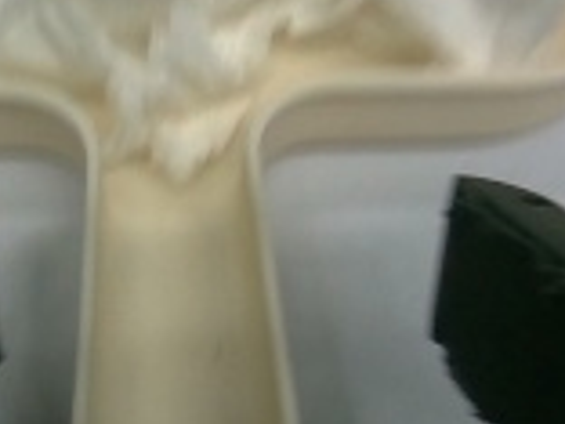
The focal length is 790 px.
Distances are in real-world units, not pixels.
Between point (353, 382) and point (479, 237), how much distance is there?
0.038 metres

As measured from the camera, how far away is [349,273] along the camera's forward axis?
12.9 cm

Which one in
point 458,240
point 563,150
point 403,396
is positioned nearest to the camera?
point 458,240

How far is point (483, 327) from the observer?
0.090 m

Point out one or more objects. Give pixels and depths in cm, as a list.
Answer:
- dustpan (182,313): 10.3 cm

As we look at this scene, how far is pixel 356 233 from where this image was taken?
13.3cm

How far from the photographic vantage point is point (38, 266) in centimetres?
11.0

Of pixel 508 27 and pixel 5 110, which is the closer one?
pixel 5 110

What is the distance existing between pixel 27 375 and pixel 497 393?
6.0cm

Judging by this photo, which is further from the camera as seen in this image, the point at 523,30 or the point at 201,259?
the point at 523,30

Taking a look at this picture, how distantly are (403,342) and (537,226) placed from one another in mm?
42

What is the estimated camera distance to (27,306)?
0.107m

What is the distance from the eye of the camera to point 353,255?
0.428 ft

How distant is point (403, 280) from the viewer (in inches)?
5.11

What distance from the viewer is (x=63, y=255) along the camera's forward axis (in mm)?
112

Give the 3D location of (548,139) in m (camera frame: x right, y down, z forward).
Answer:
(0.044, -0.012, 0.141)

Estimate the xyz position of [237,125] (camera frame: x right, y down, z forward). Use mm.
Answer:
(-8, -14, 125)

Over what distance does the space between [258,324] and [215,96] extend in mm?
41
